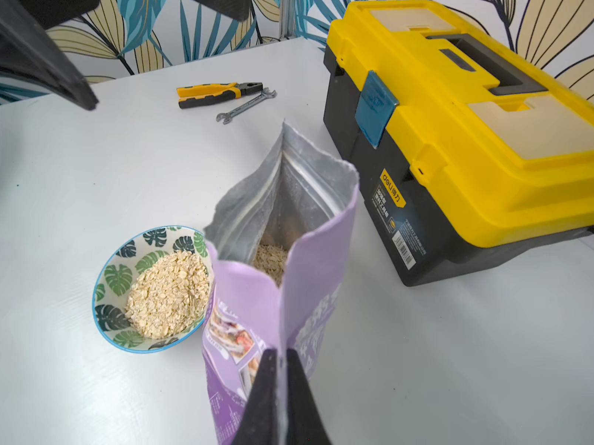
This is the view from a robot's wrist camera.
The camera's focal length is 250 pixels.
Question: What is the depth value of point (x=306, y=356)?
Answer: 11.8 centimetres

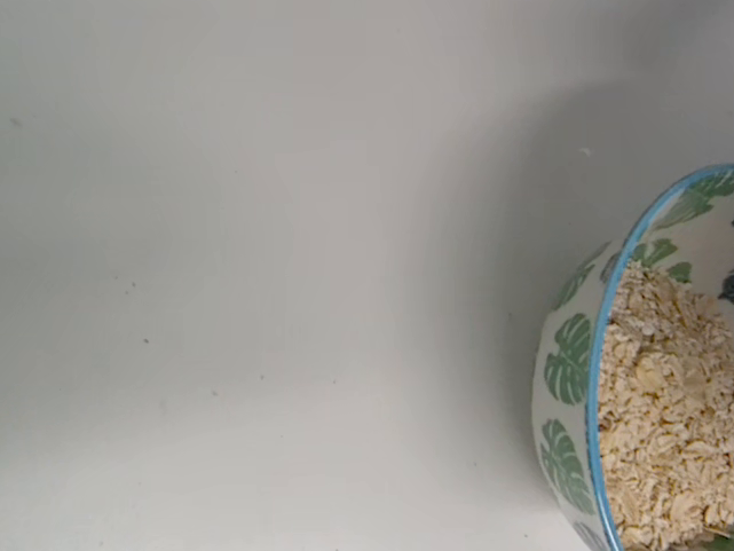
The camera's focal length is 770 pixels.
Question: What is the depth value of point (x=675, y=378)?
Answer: 24.5 centimetres

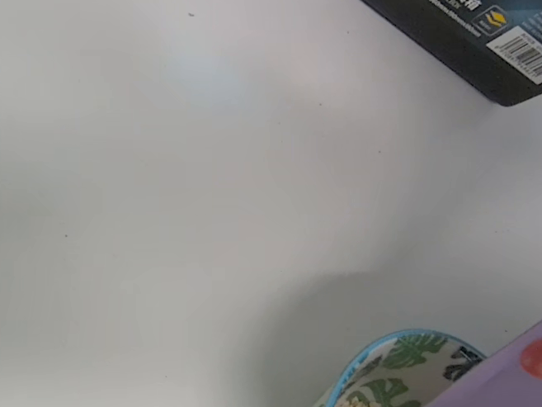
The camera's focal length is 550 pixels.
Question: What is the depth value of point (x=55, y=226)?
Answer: 22.6 centimetres

